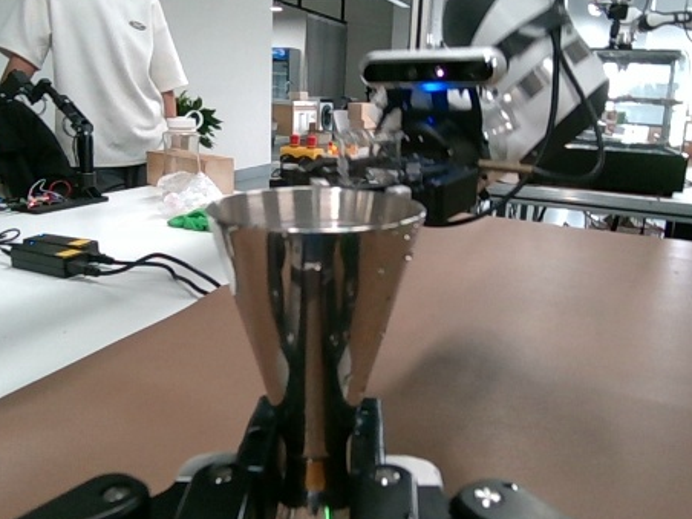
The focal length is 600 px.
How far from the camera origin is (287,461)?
0.14 m

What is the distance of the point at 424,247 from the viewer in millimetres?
1050

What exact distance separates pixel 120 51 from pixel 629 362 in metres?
1.92

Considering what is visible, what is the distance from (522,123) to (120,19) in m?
1.91

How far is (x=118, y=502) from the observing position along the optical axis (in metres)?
0.11

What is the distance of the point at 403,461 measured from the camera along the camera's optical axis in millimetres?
149

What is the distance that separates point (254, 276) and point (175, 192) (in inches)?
47.14

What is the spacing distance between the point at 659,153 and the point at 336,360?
1.88m

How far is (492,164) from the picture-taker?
479 mm

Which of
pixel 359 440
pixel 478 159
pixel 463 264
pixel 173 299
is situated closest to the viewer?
pixel 359 440

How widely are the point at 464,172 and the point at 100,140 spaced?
1868 mm

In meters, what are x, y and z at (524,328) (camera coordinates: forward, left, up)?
(0.701, -0.210, -0.081)

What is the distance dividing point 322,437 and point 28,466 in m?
0.38

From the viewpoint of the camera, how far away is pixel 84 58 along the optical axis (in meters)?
1.96

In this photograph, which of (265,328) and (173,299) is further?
(173,299)

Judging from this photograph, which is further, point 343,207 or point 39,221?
point 39,221

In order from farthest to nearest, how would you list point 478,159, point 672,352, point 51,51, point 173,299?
point 51,51, point 173,299, point 672,352, point 478,159

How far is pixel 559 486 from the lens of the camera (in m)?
0.42

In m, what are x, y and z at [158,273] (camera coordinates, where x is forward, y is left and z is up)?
(0.870, 0.273, -0.019)

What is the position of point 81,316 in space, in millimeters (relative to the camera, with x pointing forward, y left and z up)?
(703, 310, -66)

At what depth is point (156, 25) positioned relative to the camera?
6.840 feet

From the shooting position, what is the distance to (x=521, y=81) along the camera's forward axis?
47.0 centimetres

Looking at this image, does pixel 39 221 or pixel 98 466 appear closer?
pixel 98 466
